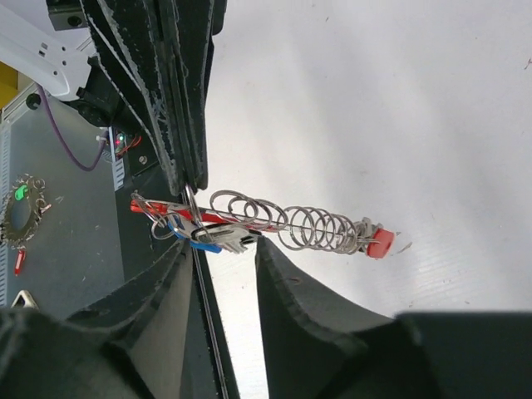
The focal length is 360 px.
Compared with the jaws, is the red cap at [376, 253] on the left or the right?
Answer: right
